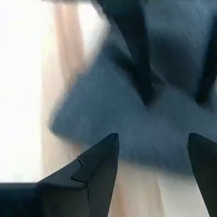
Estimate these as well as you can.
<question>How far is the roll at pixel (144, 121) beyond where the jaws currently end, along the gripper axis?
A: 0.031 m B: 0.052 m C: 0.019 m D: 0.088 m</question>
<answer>B</answer>
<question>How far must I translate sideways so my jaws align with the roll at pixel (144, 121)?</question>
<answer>left: 0.005 m</answer>
